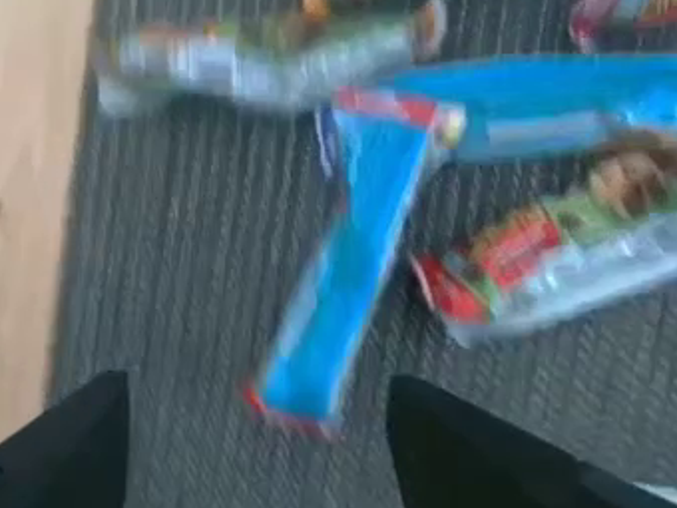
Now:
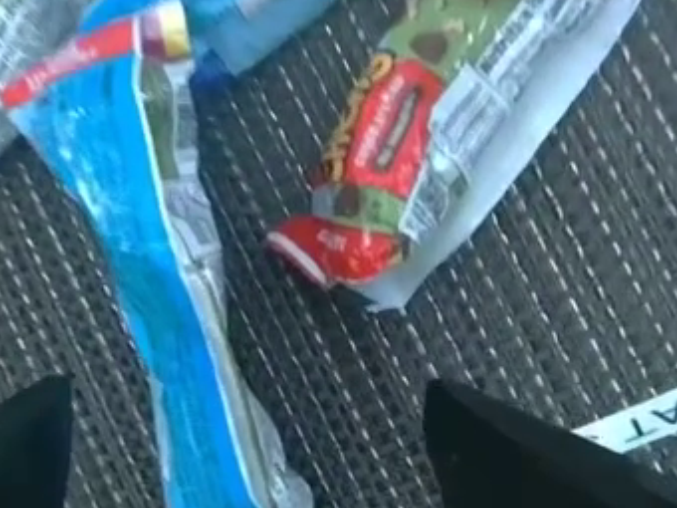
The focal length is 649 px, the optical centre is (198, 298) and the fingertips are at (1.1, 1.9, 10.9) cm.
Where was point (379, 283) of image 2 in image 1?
[457, 321]
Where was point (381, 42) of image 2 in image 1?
[543, 200]
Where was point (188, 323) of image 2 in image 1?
[365, 285]
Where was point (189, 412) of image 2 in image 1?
[323, 326]
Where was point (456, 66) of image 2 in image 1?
[571, 240]
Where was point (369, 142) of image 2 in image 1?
[501, 248]
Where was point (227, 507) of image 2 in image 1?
[305, 385]
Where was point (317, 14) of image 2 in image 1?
[519, 157]
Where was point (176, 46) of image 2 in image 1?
[449, 140]
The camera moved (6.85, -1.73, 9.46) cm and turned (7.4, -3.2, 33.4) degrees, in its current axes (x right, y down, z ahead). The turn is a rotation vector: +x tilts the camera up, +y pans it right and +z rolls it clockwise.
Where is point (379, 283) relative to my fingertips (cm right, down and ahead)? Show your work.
Same point in image 1: (457, 321)
Lens distortion: small
Without the rotation = (457, 321) rotated by (-7.4, 3.2, -33.4) degrees = (490, 241)
Parallax in x = 490 - 379 = 111 px
Pixels from centre = 490 - 198 = 292 px
Depth = (focal length · move right - pixels from centre · move ahead) / parallax = (649 · 6.85 - 292 · 9.46) / 111 = (4445.65 - 2762.32) / 111 = 1683.33 / 111 = 15.2 cm
Right of the camera = (x - centre x) · depth / focal length = (379 - 198) · 15.2 / 649 = 4.2 cm
Down from the camera = (y - centre y) · depth / focal length = (283 - 298) · 15.2 / 649 = -0.4 cm
From the fingertips = (right, down, depth) - fingertips = (4.2, -0.4, 15.2) - (1.1, 1.9, 10.9) = (3.1, -2.3, 4.3) cm
Between the fingers? no
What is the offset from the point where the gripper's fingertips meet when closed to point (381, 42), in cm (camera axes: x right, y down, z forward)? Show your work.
Same point in image 1: (543, 200)
Lens distortion: small
Without the rotation = (543, 200) rotated by (-7.4, 3.2, -33.4) degrees = (489, 96)
Parallax in x = 489 - 381 = 108 px
Pixels from centre = 489 - 198 = 291 px
Depth = (focal length · move right - pixels from centre · move ahead) / parallax = (649 · 6.85 - 291 · 9.46) / 108 = (4445.65 - 2752.86) / 108 = 1692.79 / 108 = 15.7 cm
Right of the camera = (x - centre x) · depth / focal length = (381 - 198) · 15.7 / 649 = 4.4 cm
Down from the camera = (y - centre y) · depth / focal length = (42 - 298) · 15.7 / 649 = -6.2 cm
From the fingertips = (right, down, depth) - fingertips = (4.4, -6.2, 15.7) - (1.1, 1.9, 10.9) = (3.3, -8.1, 4.8) cm
Between the fingers? no
